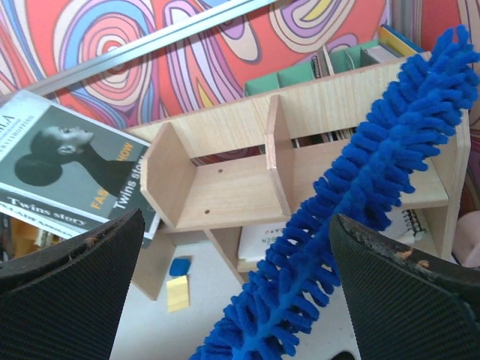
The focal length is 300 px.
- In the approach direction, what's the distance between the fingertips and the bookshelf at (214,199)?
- 205 mm
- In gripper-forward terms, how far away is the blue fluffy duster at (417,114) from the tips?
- 95 mm
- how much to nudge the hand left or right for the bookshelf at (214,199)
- left: 41 mm
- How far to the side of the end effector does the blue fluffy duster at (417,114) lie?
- right: 131 mm
